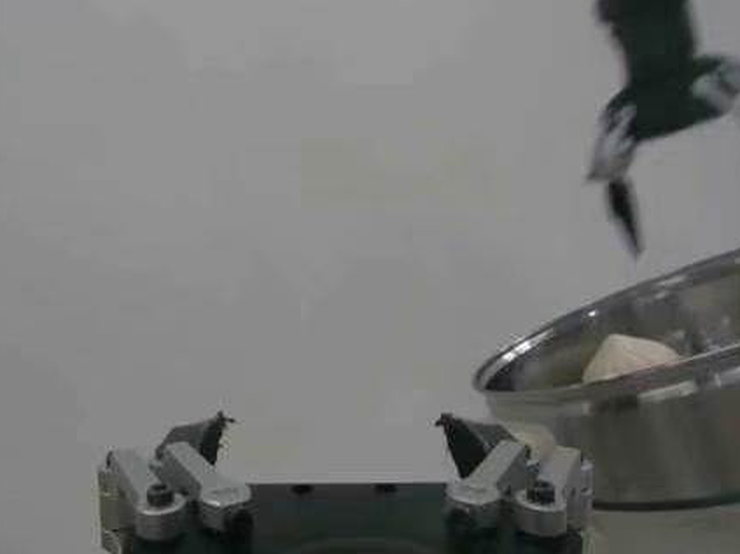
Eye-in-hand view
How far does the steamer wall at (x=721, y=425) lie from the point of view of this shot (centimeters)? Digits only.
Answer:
29.3
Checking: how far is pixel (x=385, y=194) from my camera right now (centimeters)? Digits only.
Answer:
67.6
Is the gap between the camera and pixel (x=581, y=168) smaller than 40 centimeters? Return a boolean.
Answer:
False
